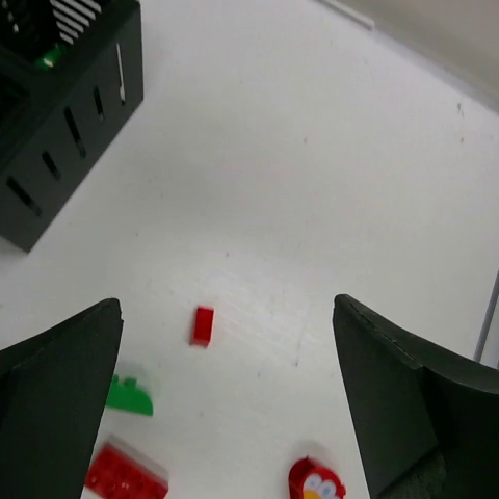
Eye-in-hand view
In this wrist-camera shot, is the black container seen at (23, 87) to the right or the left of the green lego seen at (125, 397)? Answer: Left
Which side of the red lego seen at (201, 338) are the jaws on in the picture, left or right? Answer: Right
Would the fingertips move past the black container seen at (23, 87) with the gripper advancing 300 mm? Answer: Yes
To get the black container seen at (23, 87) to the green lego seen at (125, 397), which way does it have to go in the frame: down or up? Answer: Down
